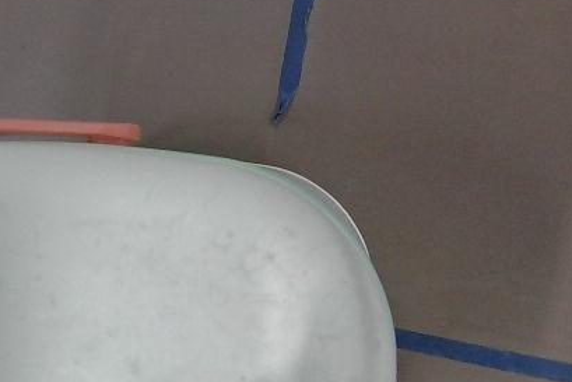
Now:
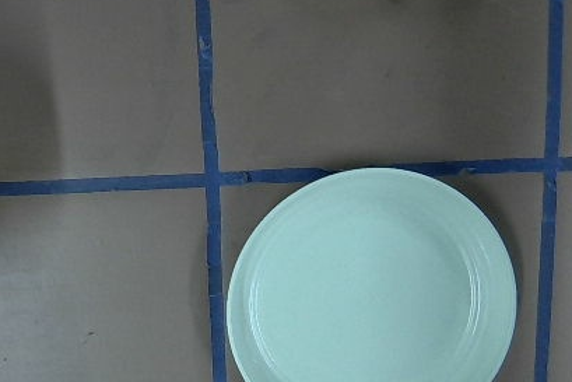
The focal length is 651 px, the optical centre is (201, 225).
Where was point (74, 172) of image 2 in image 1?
[551, 350]
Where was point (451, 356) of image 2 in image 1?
out of view
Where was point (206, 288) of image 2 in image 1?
out of view
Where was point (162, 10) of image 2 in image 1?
out of view
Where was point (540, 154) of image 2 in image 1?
out of view
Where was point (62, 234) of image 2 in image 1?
out of view
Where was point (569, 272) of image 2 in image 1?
out of view
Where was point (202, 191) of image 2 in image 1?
out of view
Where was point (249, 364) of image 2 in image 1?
out of view
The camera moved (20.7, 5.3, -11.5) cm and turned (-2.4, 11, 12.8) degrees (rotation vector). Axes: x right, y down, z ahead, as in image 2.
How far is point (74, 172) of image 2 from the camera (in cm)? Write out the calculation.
Same point in image 1: (551, 350)
Lens distortion: small
With the camera's turn undone = (551, 350) rotated by (2.4, -11, -12.8) degrees = (417, 253)
Parallax in x = 417 - 74 = 343 px
Pixels from centre = 417 - 201 = 216 px
Depth = (focal length · move right - pixels from centre · move ahead) / parallax = (651 · 20.7 - 216 · (-11.5)) / 343 = (13475.7 - (-2484)) / 343 = 15959.7 / 343 = 46.5 cm
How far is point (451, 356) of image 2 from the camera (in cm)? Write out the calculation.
Same point in image 1: out of view, so can't triangulate
Estimated depth ≈ 47.7 cm
